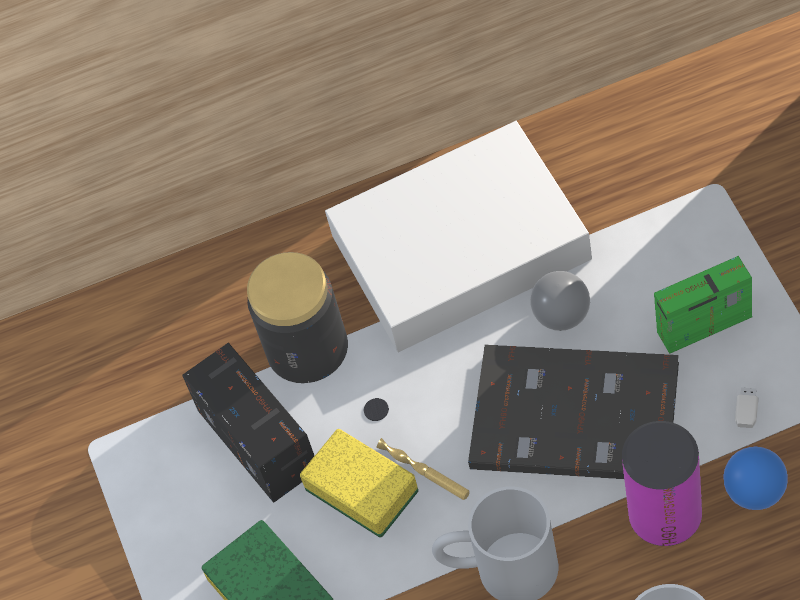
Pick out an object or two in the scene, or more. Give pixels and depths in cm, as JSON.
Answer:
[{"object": "ball", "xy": [755, 478], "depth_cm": 200.7}, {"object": "box", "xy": [458, 235], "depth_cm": 219.0}]

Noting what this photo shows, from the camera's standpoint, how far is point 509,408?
212.1 cm

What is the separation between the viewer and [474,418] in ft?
6.958

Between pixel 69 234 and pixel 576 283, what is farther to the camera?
pixel 69 234

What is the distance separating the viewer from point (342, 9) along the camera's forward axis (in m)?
2.317

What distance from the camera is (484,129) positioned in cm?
256.7

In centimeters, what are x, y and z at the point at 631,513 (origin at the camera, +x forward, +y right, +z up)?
(202.3, 20.6, -19.0)

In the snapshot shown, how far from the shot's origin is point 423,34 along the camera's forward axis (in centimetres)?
239.5

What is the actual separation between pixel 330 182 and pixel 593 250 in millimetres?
430

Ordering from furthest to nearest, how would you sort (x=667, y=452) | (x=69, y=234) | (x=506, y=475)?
1. (x=69, y=234)
2. (x=506, y=475)
3. (x=667, y=452)

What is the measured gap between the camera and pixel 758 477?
2.006 meters

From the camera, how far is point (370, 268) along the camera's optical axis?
218.4 cm

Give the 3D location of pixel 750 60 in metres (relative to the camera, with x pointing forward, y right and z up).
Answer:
(2.311, 0.356, 0.243)

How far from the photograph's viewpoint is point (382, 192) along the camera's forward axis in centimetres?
222.8

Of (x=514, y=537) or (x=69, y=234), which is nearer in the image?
(x=514, y=537)

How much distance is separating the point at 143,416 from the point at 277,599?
258mm

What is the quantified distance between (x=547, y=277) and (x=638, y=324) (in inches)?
3.96

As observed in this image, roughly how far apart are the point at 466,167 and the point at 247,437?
1.185 feet
